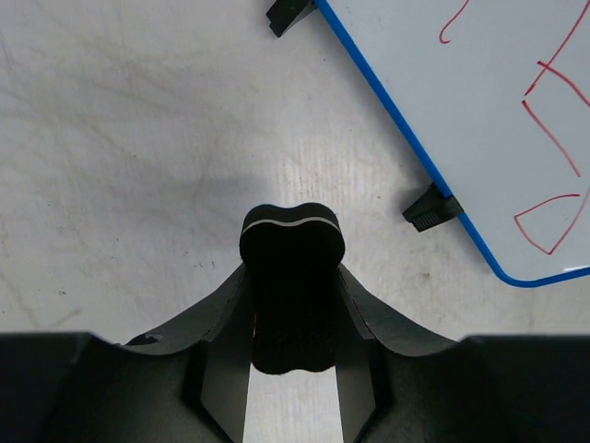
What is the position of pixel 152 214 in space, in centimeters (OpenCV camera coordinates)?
(-8.7, -0.8, 21.7)

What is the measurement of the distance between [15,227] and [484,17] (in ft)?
0.892

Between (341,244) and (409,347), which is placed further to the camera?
(341,244)

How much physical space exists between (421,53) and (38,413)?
0.684 feet

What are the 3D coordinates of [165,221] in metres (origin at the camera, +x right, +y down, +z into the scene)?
(-0.080, -0.004, 0.219)

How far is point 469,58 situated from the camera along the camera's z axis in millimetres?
182

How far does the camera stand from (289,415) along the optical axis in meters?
0.262

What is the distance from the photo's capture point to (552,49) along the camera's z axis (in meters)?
0.170

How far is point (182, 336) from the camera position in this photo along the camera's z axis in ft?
0.249

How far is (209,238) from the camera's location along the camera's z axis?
0.226 m

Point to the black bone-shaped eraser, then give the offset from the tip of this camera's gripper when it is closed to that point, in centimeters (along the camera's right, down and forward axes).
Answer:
(292,287), offset (0.0, 0.6, -1.0)

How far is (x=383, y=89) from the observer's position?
0.666 feet

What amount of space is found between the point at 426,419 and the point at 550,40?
19.3 centimetres

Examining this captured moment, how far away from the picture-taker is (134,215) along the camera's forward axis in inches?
8.46

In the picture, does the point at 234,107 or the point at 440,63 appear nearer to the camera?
the point at 440,63

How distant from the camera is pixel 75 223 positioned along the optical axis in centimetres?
21.0

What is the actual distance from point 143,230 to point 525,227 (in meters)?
0.235

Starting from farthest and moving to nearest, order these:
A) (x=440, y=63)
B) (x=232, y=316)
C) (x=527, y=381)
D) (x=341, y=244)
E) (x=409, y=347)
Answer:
(x=440, y=63)
(x=341, y=244)
(x=232, y=316)
(x=409, y=347)
(x=527, y=381)
